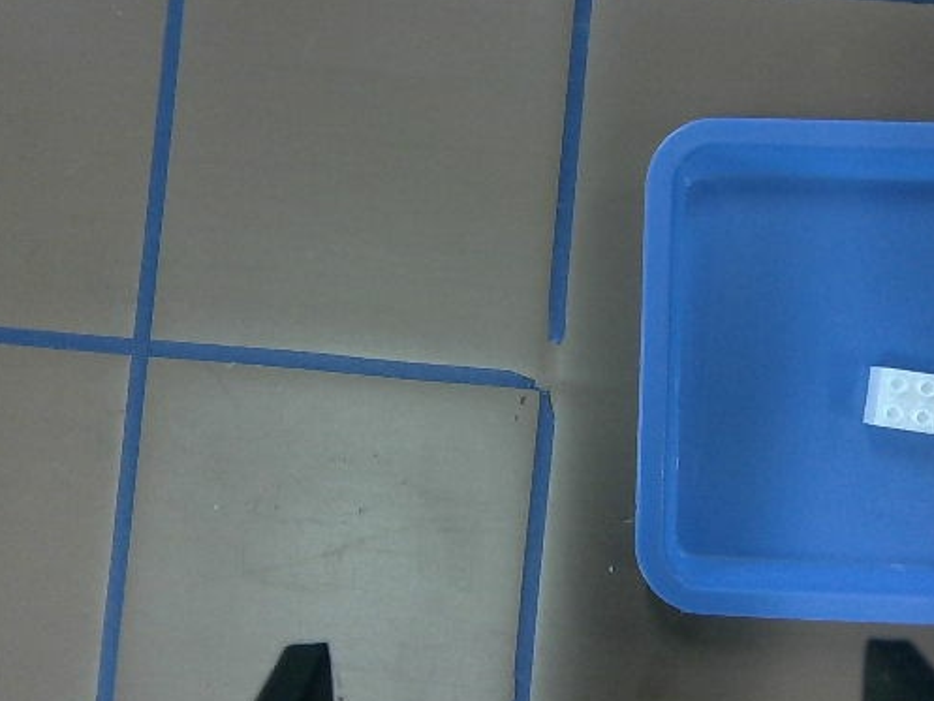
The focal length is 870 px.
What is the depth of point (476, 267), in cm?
50.5
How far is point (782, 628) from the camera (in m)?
0.491
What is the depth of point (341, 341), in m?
0.507
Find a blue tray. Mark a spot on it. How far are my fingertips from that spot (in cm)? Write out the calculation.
Where the fingertips would meet: at (602, 650), depth: about 16.0 cm
Blue tray: at (820, 250), depth: about 49.7 cm
Ahead = object depth - fingertip depth = 49.7 - 16.0 = 33.7 cm
Right of the fingertips: about 15.0 cm
Down from the fingertips: about -10.7 cm
Total distance = sqrt(ahead^2 + right^2 + down^2) = sqrt(33.7^2 + 15.0^2 + (-10.7)^2) = 38.4 cm
